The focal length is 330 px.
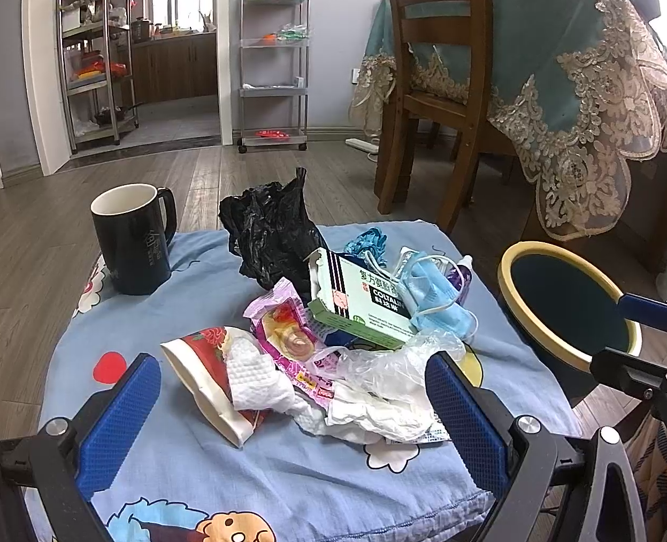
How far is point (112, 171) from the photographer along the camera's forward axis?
4.341ft

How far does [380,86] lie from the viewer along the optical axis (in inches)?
36.50

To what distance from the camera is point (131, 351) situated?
10.68 inches

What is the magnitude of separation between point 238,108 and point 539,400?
5.620ft

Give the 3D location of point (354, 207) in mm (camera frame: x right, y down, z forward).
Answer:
(74, -214, 1099)

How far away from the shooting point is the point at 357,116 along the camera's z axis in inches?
42.48

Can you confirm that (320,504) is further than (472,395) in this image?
Yes

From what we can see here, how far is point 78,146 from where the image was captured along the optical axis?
165.9 centimetres

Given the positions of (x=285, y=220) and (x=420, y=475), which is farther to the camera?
(x=285, y=220)

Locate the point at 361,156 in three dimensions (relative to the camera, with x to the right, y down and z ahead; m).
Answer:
(0.147, -0.566, 1.568)

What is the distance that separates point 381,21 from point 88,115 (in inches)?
90.07

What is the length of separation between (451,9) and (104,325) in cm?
85.5

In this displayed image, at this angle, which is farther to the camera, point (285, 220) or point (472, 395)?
point (285, 220)

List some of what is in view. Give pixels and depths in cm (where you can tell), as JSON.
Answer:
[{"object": "pink snack wrapper", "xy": [284, 332], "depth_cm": 25.6}, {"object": "wooden chair", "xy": [438, 29], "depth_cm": 59.8}, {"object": "clear plastic glove", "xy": [391, 364]}, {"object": "black plastic bag", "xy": [273, 233], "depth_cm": 28.0}, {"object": "lace cloth", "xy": [581, 78]}, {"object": "green medicine box", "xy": [359, 300], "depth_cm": 28.2}]

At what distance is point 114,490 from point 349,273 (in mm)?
272

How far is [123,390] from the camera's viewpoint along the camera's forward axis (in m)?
0.078

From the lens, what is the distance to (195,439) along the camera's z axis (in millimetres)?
218

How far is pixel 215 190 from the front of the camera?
113.9 cm
